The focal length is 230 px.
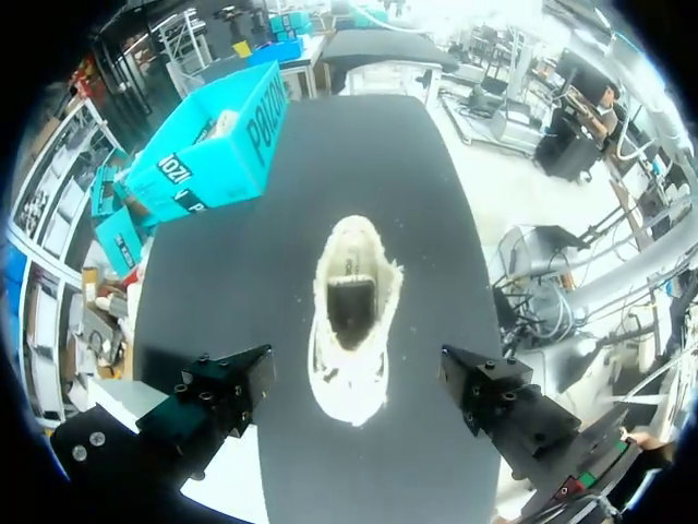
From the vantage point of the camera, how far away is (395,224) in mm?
362

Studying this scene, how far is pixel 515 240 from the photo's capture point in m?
0.870

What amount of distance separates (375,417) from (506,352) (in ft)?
2.850

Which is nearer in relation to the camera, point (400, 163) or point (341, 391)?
point (341, 391)

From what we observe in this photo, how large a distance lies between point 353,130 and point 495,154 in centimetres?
162.5

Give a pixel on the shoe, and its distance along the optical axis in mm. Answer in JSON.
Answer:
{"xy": [351, 317], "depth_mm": 245}

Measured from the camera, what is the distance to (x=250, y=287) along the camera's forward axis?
13.07 inches

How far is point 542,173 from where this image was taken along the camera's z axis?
1396mm

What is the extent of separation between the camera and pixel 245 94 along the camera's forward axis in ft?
1.555

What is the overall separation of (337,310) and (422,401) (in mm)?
172

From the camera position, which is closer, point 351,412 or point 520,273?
point 351,412

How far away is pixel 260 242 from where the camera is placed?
0.360 m

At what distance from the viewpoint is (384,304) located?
0.726 feet

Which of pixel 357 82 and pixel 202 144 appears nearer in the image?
pixel 202 144

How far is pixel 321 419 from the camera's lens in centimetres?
25.9

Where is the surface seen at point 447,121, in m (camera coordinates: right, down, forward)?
(0.804, -1.286, 1.599)

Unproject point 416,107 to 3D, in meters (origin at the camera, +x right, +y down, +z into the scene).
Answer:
(0.167, -0.447, 0.509)

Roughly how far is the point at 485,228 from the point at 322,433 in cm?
131.4
